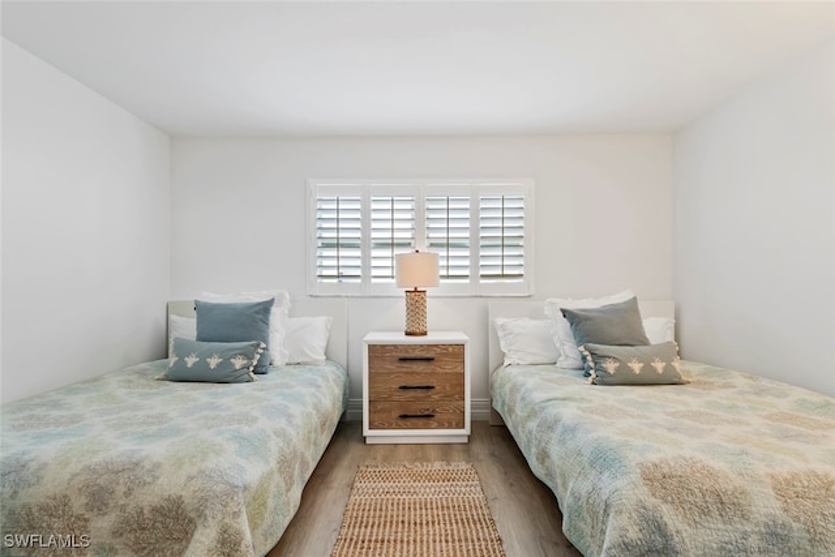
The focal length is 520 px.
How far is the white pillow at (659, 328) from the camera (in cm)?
369.9
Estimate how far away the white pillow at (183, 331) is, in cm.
370.5
